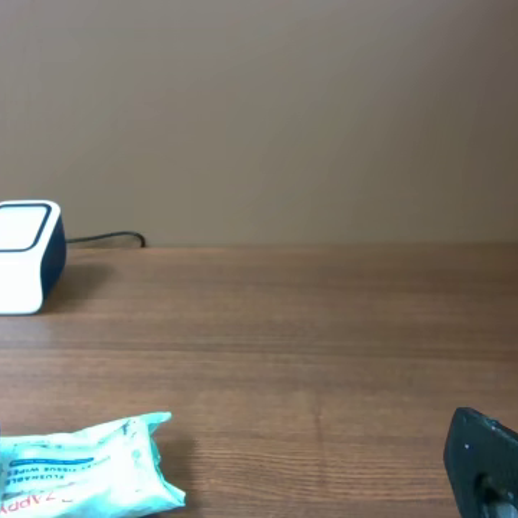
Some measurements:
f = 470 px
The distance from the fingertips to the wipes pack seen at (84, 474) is 22 centimeters.
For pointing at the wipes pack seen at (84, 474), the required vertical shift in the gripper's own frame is down.
